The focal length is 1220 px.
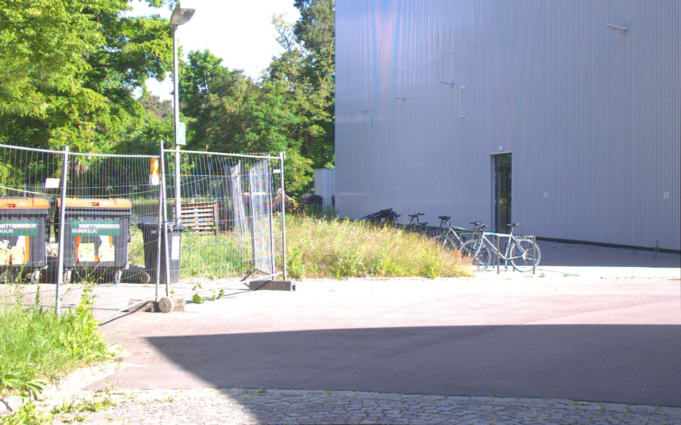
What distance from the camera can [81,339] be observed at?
427 inches

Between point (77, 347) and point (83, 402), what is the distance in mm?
1746

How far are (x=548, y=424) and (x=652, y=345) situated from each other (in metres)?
4.60

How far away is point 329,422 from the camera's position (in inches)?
312

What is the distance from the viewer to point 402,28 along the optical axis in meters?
59.1

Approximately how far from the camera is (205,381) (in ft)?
31.9

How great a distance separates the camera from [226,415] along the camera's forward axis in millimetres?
8176

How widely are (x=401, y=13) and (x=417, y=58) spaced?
153 inches

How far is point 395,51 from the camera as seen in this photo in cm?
6036

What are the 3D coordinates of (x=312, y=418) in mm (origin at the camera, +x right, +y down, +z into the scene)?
(-169, 1383, 8025)

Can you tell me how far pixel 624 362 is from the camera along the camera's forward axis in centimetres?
1086

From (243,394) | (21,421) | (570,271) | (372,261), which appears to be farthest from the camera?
(570,271)

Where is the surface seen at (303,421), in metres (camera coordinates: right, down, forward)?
(-0.23, 1.40, 8.00)

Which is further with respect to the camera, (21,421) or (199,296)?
(199,296)

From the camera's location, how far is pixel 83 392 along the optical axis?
947 centimetres

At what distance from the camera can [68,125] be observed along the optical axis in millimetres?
56558

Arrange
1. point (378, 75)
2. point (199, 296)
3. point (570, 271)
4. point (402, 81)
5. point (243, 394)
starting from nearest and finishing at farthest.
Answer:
point (243, 394) → point (199, 296) → point (570, 271) → point (402, 81) → point (378, 75)

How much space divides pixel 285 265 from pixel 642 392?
524 inches

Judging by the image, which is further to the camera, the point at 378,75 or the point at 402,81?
the point at 378,75

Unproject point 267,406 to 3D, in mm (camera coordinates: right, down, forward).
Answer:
(-492, 1362, 8413)

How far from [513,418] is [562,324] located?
571cm

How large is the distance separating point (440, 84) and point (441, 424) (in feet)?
148
